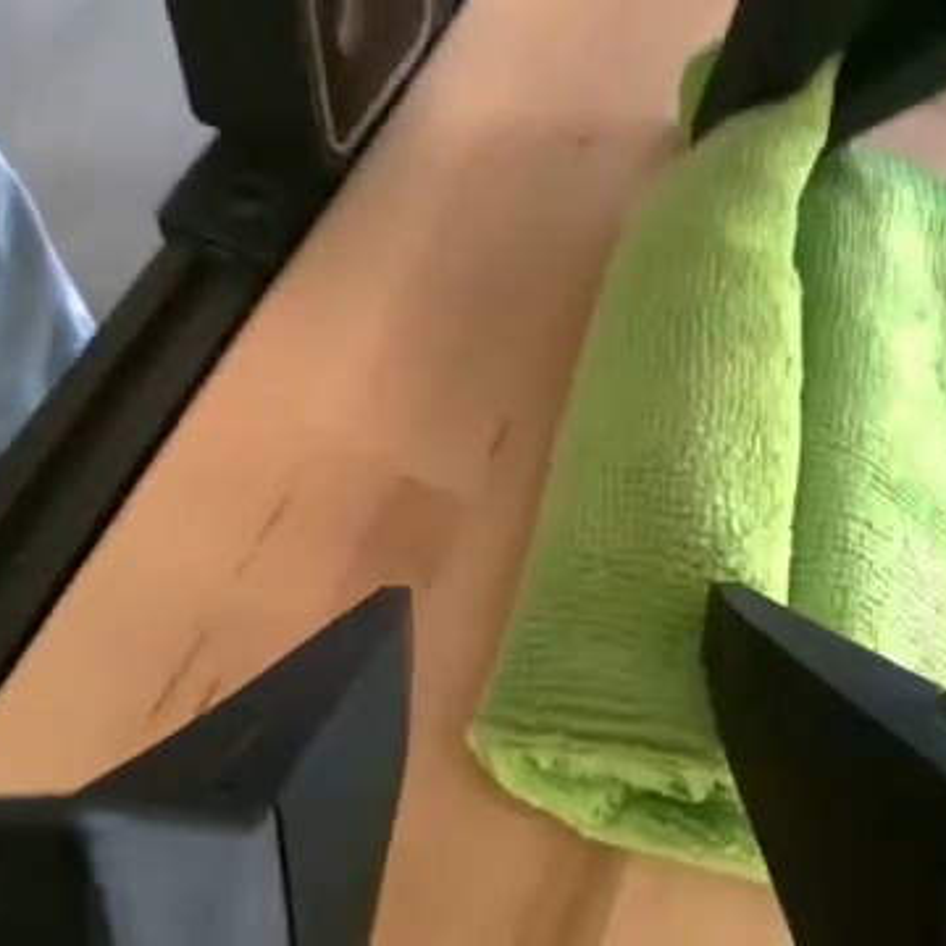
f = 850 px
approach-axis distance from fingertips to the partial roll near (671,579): 0.7cm
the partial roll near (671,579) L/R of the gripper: Right
